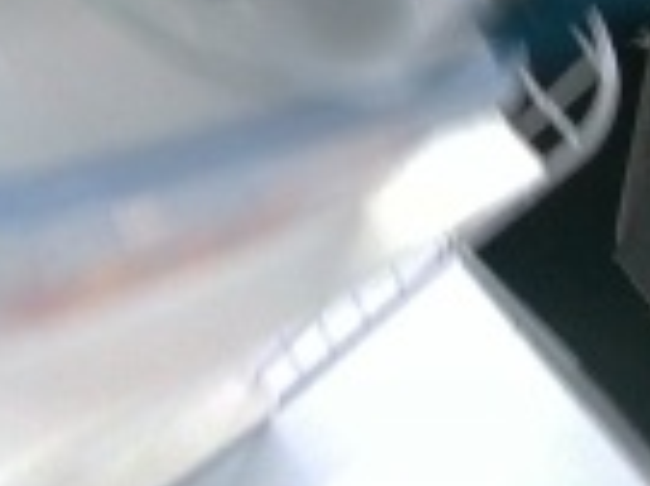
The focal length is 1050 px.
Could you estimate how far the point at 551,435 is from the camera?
2.172 ft

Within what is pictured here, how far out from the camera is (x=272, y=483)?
50.6cm

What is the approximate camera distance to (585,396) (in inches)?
27.96

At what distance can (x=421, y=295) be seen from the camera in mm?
662

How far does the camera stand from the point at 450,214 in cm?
36.9
